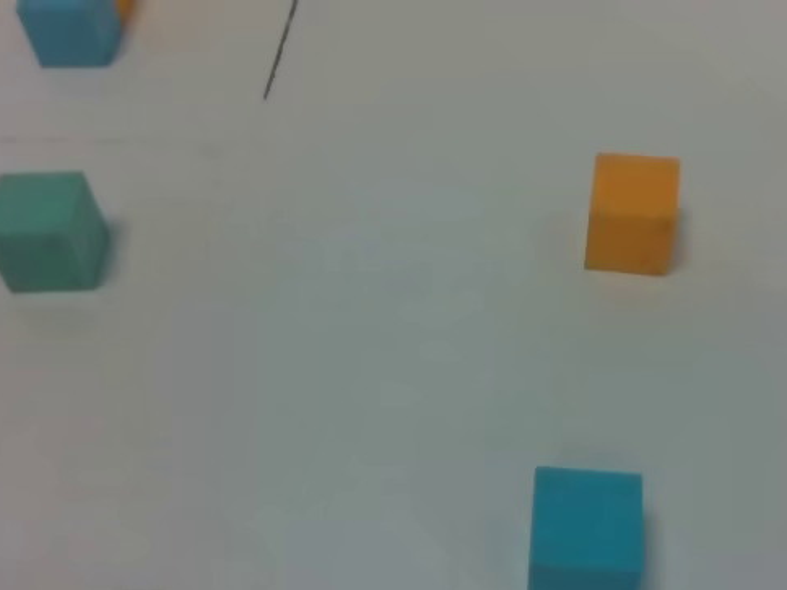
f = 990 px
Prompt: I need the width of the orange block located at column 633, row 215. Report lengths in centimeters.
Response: Approx. 4 centimeters.

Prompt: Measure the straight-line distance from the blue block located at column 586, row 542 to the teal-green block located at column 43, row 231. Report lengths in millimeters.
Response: Approx. 288 millimeters.

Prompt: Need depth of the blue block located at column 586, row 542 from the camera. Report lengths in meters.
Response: Approx. 0.36 meters.

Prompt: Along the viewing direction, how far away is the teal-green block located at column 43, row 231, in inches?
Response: Approx. 18 inches.

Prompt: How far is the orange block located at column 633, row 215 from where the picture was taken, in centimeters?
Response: Approx. 46 centimeters.

